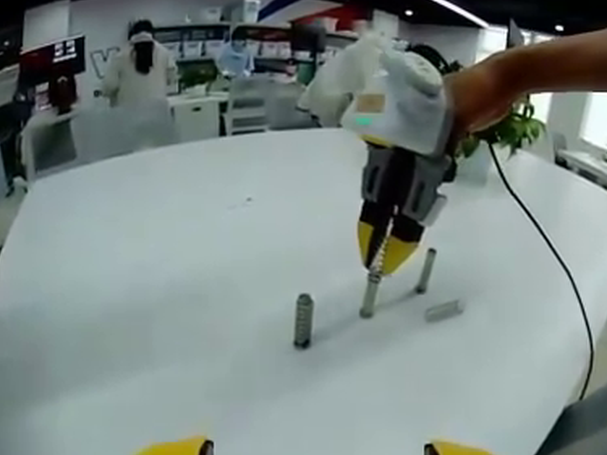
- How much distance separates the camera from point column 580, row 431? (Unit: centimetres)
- approx. 20.0 cm
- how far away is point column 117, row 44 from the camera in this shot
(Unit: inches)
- approx. 171.9 in
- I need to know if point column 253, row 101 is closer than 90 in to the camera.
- no
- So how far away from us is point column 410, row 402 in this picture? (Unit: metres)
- approx. 0.256 m
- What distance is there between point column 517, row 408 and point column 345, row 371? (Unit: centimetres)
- approx. 17.4 cm
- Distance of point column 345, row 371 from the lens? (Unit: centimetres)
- approx. 28.8 cm
